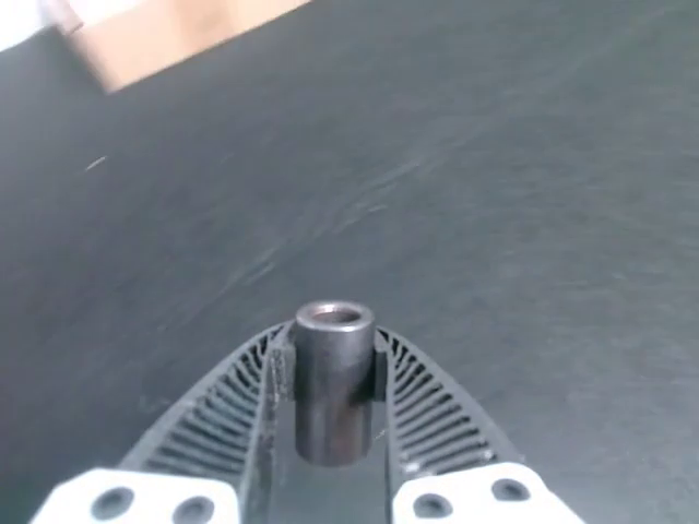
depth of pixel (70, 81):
376 millimeters
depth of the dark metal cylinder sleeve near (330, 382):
120 millimeters
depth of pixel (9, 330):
271 millimeters
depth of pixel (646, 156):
302 millimeters
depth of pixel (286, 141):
328 millimeters
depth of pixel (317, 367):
119 millimeters
